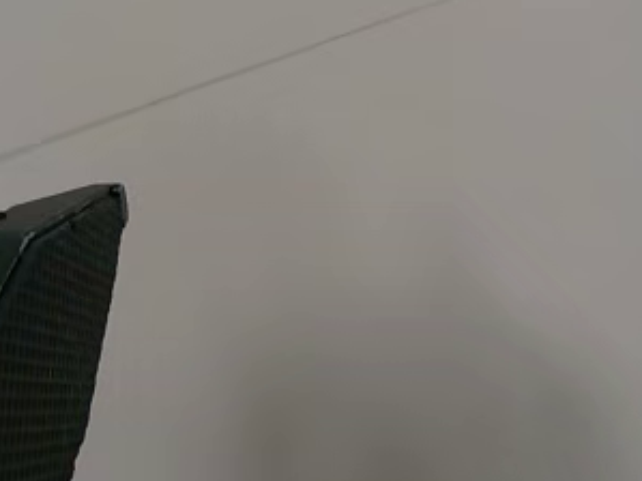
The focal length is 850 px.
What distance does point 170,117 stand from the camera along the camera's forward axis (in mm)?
254

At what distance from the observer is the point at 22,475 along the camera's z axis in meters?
0.074

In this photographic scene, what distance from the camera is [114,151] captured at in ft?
0.801

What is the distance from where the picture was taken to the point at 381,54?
0.274 meters

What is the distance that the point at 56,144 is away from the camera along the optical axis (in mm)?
246

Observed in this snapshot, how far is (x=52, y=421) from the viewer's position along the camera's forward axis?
0.080 meters

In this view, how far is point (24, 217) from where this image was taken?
0.082m
